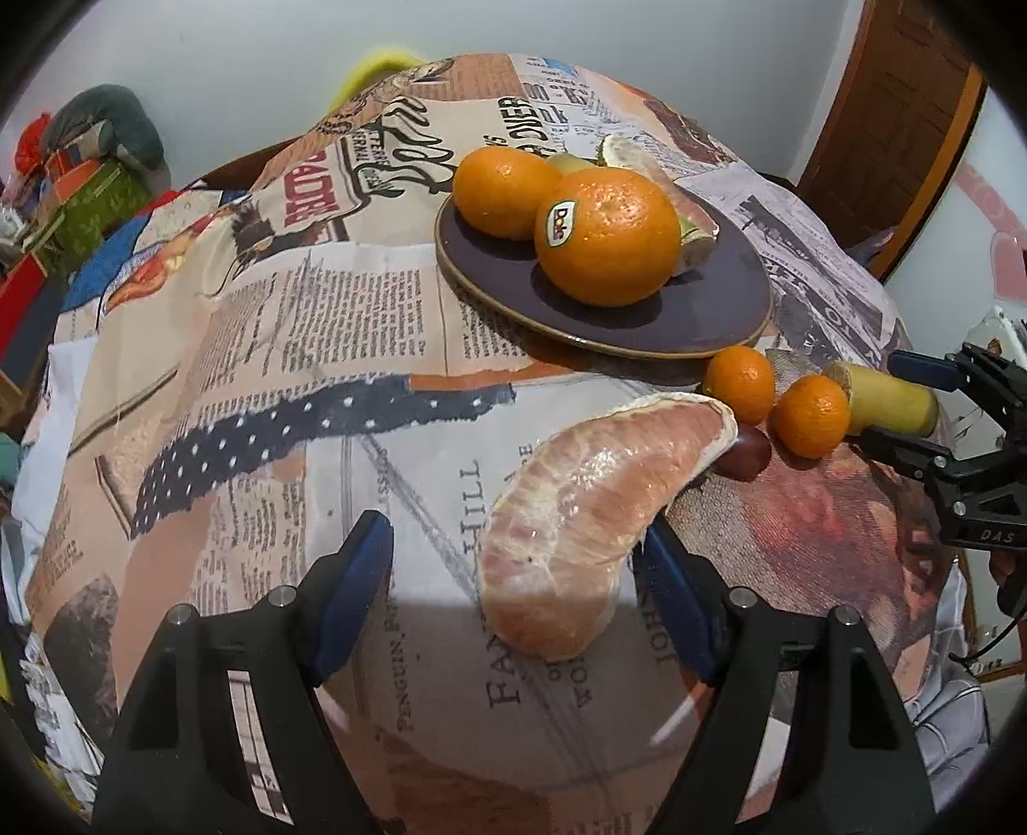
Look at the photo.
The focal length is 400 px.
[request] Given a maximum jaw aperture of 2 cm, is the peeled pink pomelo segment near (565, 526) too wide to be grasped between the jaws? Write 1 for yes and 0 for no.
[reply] 1
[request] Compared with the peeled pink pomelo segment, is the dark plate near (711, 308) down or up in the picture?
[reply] Up
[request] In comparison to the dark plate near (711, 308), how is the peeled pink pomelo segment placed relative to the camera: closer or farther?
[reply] Closer
